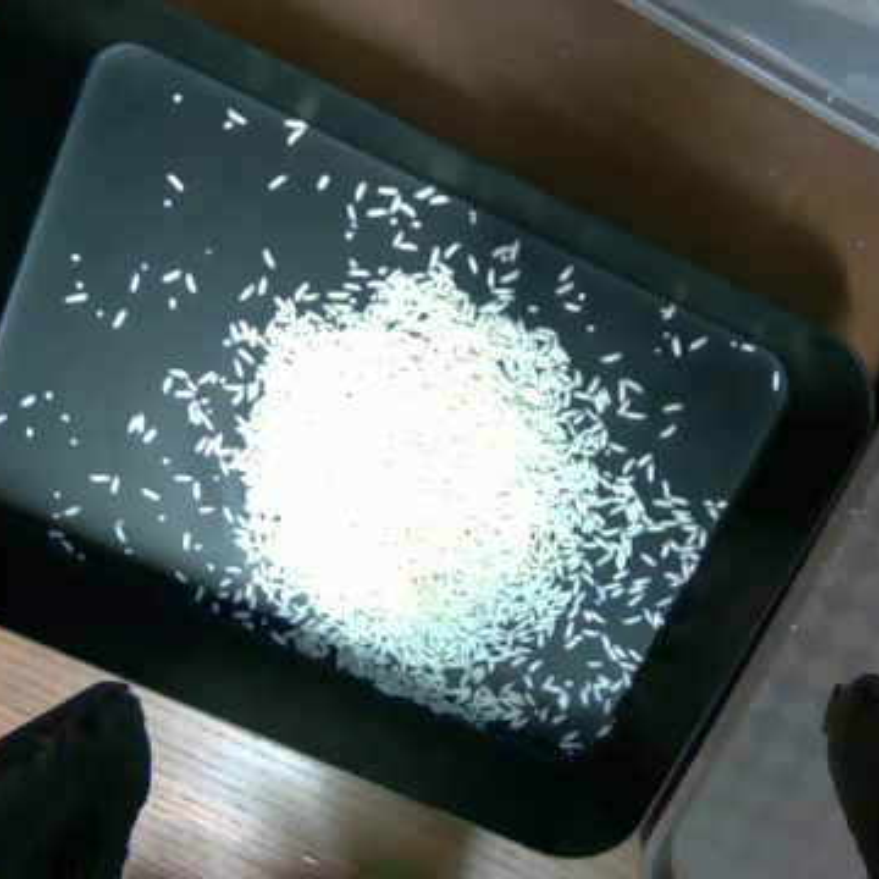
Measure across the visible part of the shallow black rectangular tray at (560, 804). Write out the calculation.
Real size ≈ 19.2 cm
Opposite edges: (216, 714), (454, 149)
Size in pixels = √((454 − 216)² + (714 − 149)²) = 613 px
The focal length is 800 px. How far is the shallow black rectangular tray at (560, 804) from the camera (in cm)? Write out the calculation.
Depth = focal length × real size / size in pixels = 800 × 19.2 / 613 = 25.1 cm
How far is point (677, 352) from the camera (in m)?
0.261
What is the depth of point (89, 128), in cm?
24.6
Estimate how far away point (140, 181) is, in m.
0.250
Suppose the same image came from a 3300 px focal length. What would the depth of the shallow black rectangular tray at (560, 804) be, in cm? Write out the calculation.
Depth = focal length × real size / size in pixels = 3300 × 19.2 / 613 = 103.4 cm
